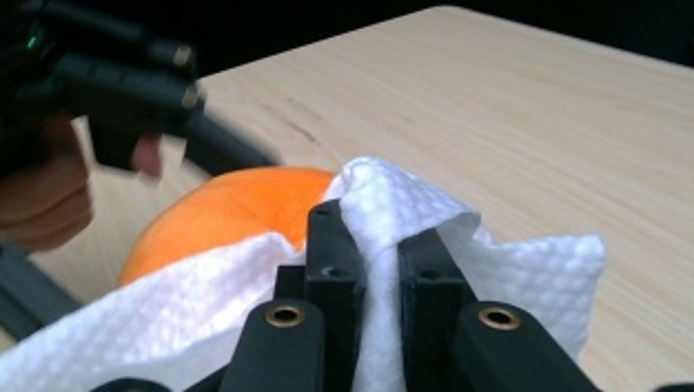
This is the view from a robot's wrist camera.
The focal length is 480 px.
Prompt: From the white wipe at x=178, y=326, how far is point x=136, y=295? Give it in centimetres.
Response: 1.0 cm.

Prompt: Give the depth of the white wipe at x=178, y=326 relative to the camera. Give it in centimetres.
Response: 9.2 cm.

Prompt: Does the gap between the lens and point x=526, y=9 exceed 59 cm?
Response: Yes.

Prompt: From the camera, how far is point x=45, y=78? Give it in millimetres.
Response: 155 mm.

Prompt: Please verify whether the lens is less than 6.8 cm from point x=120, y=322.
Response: No.

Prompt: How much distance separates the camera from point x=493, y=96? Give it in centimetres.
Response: 44.2 cm.

